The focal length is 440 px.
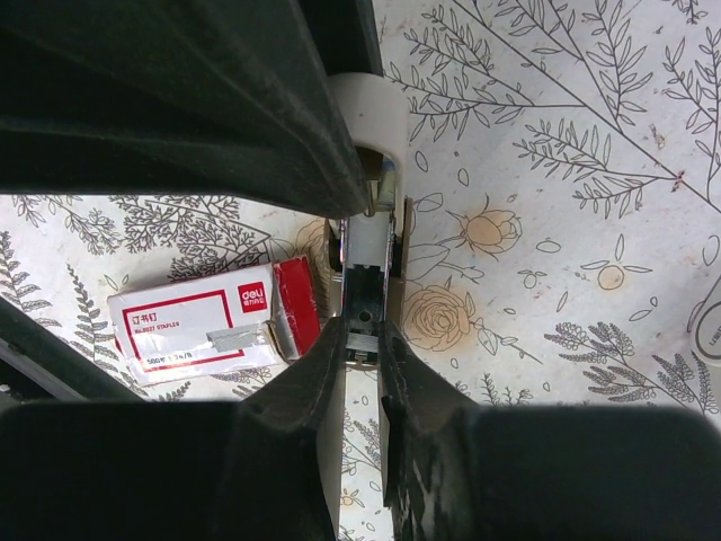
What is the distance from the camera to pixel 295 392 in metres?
0.085

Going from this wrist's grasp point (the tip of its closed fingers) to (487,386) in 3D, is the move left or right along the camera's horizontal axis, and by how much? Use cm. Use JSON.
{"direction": "right", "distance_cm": 5.0}

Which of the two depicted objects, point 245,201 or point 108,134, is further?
point 245,201

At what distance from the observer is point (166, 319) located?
0.532 ft

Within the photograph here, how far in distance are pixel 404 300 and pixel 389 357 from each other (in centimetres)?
6.3

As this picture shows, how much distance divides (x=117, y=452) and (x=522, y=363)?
6.36 inches

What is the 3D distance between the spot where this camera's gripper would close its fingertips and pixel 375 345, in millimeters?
7

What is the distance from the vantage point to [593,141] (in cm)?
14.5

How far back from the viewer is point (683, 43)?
5.28 inches

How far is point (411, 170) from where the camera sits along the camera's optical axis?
0.505ft

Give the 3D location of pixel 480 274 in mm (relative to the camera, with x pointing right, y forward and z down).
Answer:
(43, 162, 0)

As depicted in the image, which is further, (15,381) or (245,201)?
(15,381)

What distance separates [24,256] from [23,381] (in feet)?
0.212

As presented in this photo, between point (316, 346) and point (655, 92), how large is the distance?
0.132 meters

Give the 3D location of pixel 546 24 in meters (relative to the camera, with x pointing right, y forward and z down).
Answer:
(0.057, 0.136, -0.079)

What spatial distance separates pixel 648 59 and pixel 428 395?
0.425 feet

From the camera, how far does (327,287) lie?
0.170 meters

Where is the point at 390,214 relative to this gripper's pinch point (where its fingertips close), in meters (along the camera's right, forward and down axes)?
(0.008, -0.016, -0.037)

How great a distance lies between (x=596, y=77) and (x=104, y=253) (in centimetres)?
19.0

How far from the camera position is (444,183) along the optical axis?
154mm

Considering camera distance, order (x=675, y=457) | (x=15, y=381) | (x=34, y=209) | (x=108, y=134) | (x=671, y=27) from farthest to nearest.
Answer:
(x=15, y=381) → (x=34, y=209) → (x=671, y=27) → (x=108, y=134) → (x=675, y=457)

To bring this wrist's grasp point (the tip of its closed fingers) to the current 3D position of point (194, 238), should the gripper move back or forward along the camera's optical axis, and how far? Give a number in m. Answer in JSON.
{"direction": "forward", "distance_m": 0.020}

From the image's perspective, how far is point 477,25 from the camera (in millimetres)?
139

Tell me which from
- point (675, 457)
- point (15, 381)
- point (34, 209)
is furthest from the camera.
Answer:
point (15, 381)

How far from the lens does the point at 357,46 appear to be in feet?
0.272

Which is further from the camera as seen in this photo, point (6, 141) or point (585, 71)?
point (585, 71)

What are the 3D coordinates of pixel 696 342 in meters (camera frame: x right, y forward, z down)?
(0.123, 0.161, 0.025)
